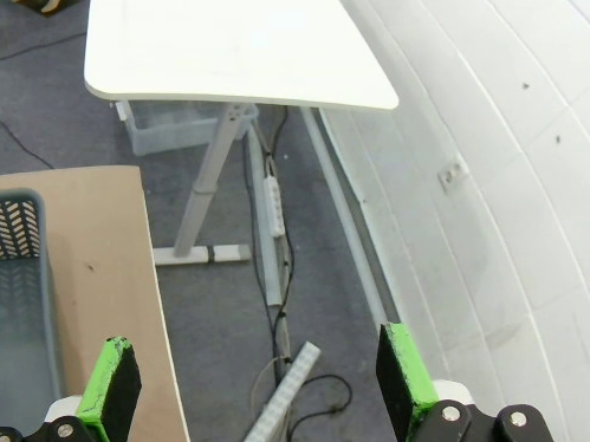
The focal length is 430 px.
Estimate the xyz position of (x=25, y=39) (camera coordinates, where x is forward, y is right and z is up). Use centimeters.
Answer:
(169.8, -130.9, 92.7)

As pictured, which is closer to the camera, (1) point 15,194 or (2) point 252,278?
(1) point 15,194

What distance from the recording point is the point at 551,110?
38.11 inches

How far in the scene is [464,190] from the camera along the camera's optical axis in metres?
1.28

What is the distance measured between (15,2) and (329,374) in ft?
8.02

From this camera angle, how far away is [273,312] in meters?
1.48

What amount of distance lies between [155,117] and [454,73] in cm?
110.1

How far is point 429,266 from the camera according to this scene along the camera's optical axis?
1.44 meters

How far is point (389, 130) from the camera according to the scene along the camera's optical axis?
1.59 meters

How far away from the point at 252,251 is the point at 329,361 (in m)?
0.49

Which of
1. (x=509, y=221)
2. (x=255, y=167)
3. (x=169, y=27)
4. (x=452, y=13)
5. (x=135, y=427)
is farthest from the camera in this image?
(x=255, y=167)

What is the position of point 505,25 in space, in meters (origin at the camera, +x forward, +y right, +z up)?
(1.056, 0.613, 0.572)

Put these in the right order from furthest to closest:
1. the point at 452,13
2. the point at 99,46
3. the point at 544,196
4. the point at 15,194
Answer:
the point at 452,13 → the point at 544,196 → the point at 99,46 → the point at 15,194

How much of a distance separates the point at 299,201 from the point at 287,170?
15.6 cm

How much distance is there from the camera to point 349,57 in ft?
2.79

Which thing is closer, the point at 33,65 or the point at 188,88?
the point at 188,88

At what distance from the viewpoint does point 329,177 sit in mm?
1881

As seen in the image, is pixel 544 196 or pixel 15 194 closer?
pixel 15 194

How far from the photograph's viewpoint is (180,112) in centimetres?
163.6

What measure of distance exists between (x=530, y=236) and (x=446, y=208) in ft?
1.11

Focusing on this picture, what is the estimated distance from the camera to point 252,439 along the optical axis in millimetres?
1207

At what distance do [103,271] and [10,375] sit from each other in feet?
0.52

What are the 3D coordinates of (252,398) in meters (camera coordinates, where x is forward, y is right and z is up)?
(1.302, -0.134, -0.574)
